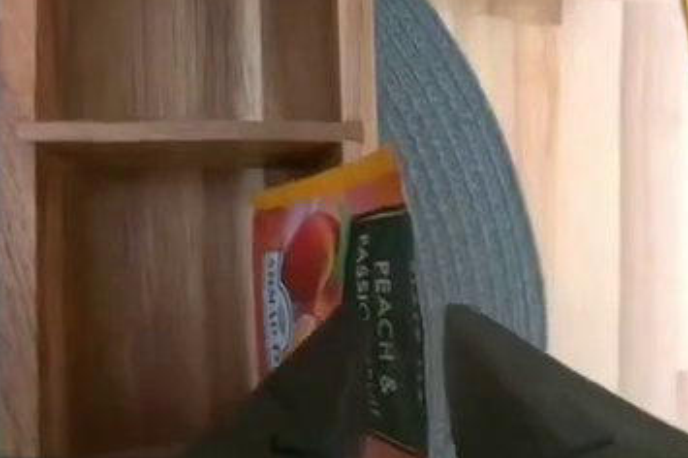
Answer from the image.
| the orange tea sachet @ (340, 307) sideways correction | left 1.2 cm |
